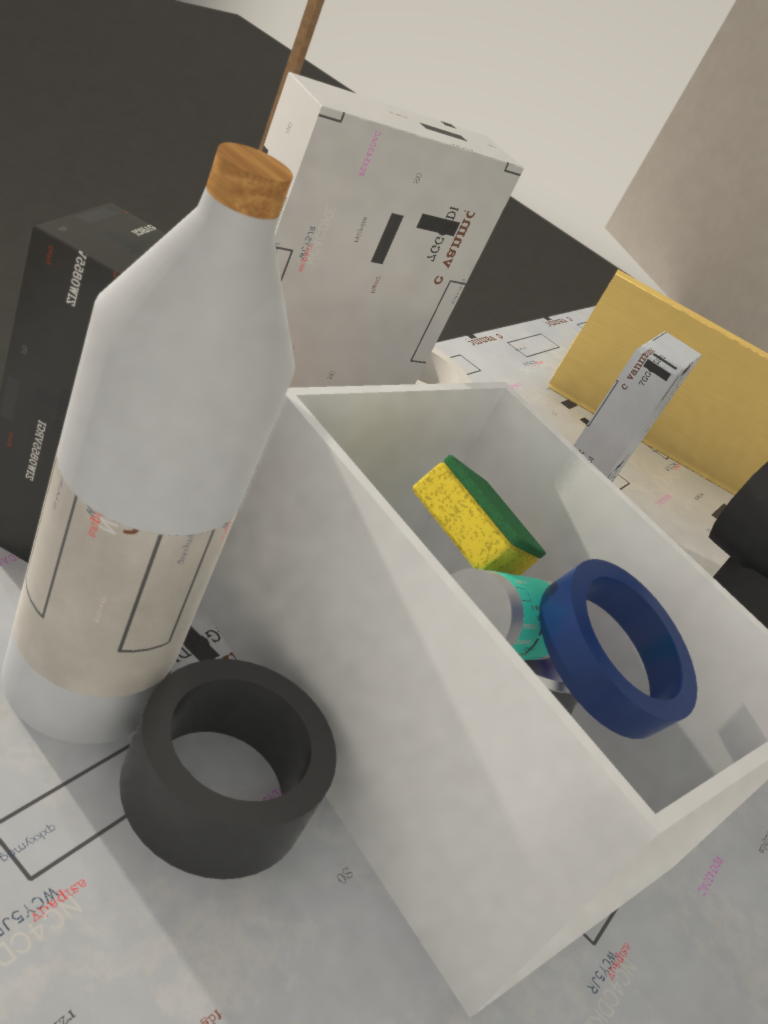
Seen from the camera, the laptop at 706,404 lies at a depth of 1.014 meters.
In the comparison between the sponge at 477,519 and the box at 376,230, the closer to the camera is the sponge.
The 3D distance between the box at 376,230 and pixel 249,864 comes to 0.445 meters.
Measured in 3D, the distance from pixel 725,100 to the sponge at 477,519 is 5.217 meters.
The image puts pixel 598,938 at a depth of 0.526 meters.
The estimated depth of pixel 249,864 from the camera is 0.458 meters.
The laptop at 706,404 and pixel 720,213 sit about 4.260 meters from each other.
